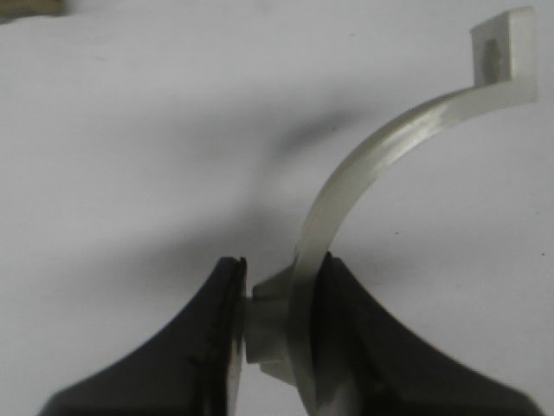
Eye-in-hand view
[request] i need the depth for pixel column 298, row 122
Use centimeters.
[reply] 21.1 cm
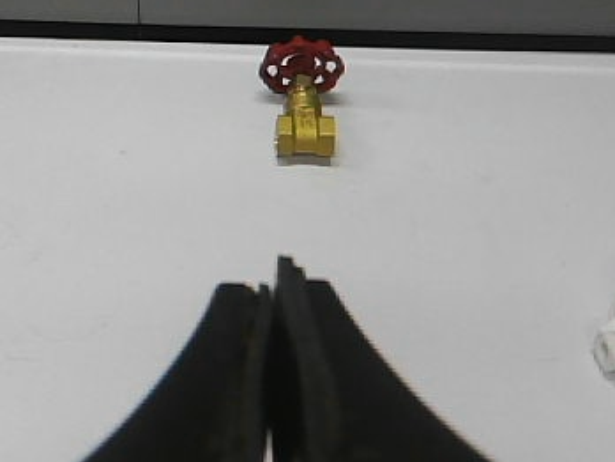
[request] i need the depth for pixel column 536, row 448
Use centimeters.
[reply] 39.1 cm
